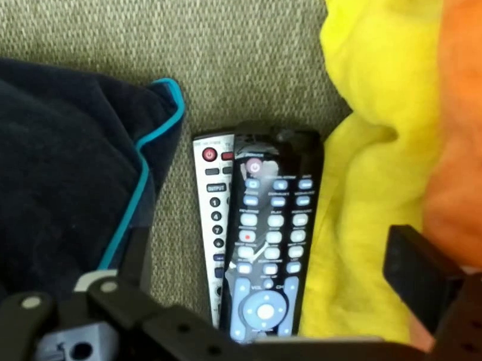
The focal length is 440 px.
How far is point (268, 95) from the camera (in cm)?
24.7
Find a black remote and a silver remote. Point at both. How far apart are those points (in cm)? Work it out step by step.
Black remote: at (277, 152), depth ≈ 22.3 cm
Silver remote: at (213, 143), depth ≈ 25.3 cm
Offset across the image ≈ 3.2 cm
Depth offset = 25.3 - 22.3 = 3.0 cm
Distance = √(offset across the image² + depth offset²) = √(3.2² + 3.0²) = 4.4 cm
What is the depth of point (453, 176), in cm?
14.4
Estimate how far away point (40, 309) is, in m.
0.104
